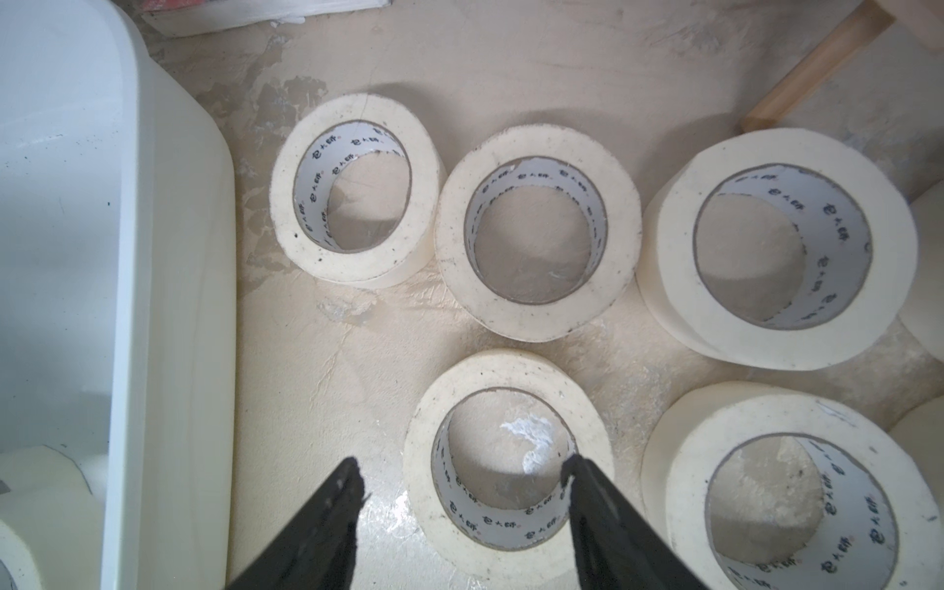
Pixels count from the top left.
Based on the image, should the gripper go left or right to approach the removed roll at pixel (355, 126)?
Left.
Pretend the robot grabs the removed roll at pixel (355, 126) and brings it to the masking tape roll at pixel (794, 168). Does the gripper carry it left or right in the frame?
Right.
